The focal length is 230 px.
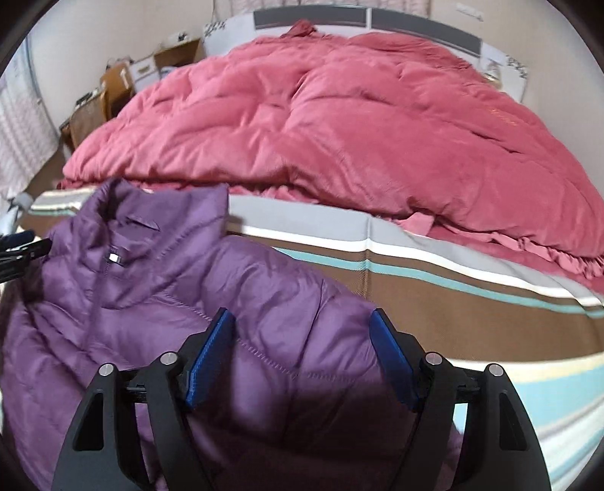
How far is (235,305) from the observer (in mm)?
112

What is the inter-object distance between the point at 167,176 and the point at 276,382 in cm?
32.7

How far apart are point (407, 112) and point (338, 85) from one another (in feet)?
0.47

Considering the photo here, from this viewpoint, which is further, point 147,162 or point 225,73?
point 225,73

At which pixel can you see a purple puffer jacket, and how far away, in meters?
[157, 287], 0.125 meters

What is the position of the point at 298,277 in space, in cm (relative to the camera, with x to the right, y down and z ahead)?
(-0.2, 1.6, 11.8)

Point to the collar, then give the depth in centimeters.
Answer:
(149, 223), 15.8 centimeters

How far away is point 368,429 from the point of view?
75 millimetres

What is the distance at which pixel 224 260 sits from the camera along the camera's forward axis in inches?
4.88

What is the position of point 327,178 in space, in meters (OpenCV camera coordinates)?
(0.029, -0.076, 0.255)

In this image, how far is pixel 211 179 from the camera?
285 millimetres

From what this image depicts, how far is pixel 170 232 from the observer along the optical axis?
0.488 ft

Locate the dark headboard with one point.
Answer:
(312, 16)

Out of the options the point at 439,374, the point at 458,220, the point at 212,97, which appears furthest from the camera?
the point at 212,97

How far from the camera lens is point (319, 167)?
0.26m

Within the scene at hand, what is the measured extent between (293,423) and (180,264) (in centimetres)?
10.9

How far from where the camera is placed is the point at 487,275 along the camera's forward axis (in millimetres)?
142

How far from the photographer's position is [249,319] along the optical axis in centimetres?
10.8

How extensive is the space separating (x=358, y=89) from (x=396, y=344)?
0.43 metres

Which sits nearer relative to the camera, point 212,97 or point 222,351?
point 222,351

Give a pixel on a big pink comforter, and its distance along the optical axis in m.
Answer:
(320, 132), 0.282 m
